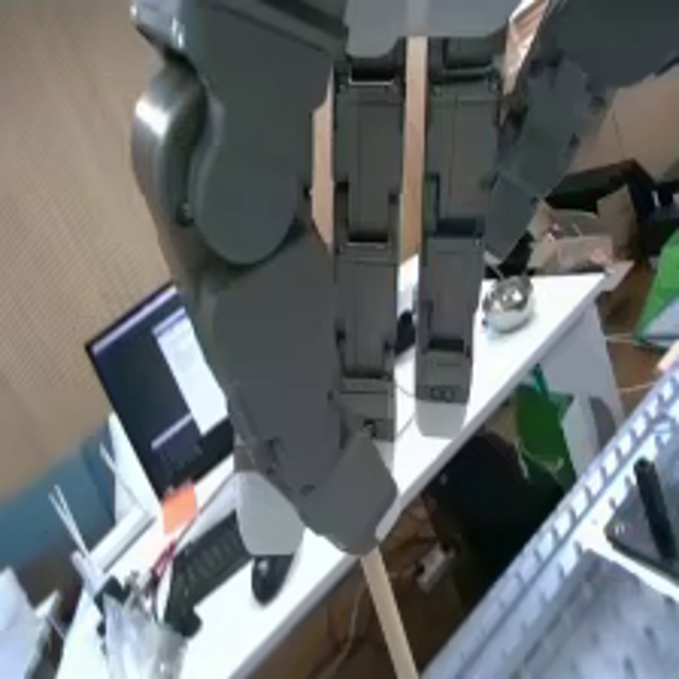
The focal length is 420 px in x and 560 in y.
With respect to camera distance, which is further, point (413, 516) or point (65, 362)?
point (65, 362)

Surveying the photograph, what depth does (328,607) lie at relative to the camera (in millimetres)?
1631

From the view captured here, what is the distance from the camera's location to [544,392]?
131.8 cm

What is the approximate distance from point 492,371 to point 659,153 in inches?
98.53

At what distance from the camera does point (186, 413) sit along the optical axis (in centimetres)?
93.0

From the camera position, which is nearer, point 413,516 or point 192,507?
point 192,507

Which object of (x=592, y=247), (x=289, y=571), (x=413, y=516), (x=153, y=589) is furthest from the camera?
(x=592, y=247)

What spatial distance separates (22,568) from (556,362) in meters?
2.390

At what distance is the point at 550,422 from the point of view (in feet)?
4.249

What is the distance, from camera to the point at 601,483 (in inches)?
16.26

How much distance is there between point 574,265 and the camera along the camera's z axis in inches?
85.04

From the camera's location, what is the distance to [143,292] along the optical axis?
2.444 m

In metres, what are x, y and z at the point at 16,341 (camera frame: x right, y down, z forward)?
(-1.765, 0.013, 2.221)

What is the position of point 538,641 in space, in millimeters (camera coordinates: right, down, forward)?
(159, 187, 336)

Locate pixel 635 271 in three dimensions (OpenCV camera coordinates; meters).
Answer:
(1.633, -0.281, 2.310)

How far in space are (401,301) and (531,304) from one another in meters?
0.372

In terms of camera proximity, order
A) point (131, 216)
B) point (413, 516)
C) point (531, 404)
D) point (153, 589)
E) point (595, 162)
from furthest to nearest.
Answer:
point (595, 162) > point (131, 216) > point (413, 516) > point (531, 404) > point (153, 589)

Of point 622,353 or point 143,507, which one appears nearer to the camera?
point 143,507

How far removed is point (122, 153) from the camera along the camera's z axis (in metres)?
2.366

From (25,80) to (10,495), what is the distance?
166.1cm

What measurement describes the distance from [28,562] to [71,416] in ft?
1.913

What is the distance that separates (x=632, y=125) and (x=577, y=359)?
239.5cm

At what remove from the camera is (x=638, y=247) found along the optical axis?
2249mm
